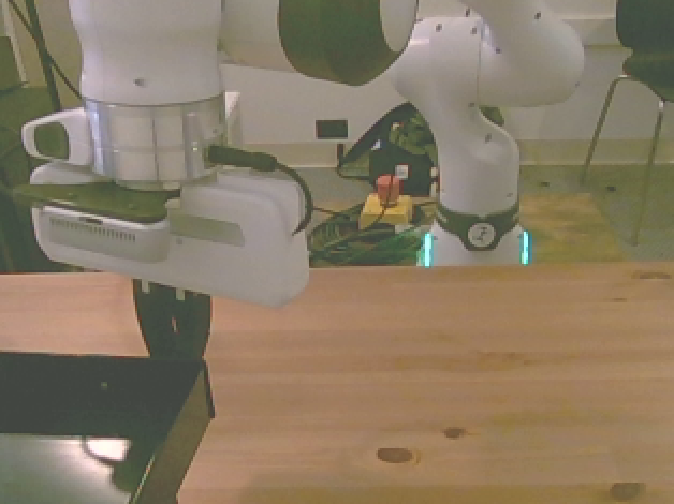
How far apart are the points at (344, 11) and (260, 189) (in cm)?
11.3
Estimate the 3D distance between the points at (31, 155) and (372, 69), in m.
0.22
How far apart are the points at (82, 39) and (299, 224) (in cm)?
16.1
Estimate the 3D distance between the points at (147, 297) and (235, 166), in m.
0.12
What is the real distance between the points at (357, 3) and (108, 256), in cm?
23.1
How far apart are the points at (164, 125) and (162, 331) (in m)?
0.15
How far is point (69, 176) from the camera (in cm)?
53.7
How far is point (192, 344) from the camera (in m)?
0.58
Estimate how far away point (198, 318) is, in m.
0.58
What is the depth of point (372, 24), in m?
0.49
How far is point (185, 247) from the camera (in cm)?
53.4
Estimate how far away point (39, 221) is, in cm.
57.5
